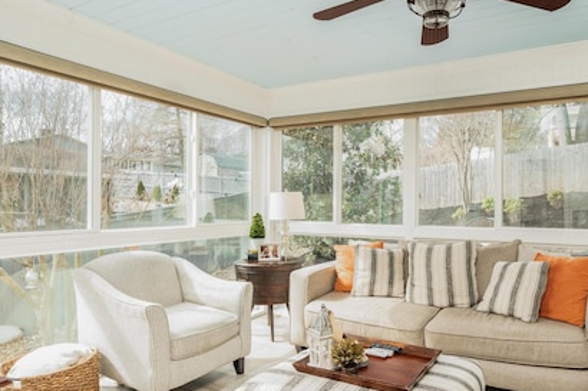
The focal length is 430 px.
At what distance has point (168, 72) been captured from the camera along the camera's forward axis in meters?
3.72

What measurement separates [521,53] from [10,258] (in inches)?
155

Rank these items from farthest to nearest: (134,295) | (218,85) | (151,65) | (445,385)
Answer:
(218,85)
(151,65)
(134,295)
(445,385)

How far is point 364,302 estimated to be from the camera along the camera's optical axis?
3119mm

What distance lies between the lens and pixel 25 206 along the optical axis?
2.90 meters

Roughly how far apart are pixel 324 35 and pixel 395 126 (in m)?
1.34

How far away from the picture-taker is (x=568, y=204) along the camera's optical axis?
10.4 ft

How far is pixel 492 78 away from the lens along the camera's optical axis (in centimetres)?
350

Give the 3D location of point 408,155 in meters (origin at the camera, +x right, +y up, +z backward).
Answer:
(1.10, 0.38, -3.99)

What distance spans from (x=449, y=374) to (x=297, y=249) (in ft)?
9.35

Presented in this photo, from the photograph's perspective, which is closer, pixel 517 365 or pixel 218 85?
pixel 517 365

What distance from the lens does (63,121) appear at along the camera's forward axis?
313 cm

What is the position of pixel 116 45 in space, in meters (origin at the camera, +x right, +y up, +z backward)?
(-1.28, 1.10, -3.31)

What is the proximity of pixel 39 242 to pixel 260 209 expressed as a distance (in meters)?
2.33

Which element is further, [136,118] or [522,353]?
[136,118]

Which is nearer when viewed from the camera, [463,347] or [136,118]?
[463,347]

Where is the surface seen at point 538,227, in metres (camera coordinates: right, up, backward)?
(2.00, -0.26, -3.30)

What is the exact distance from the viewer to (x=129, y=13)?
292cm

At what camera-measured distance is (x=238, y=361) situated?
3.02 meters

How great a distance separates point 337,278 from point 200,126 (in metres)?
1.91

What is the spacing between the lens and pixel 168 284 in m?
3.24

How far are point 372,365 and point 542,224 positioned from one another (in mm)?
2146

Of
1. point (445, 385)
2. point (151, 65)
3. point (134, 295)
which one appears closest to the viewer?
point (445, 385)
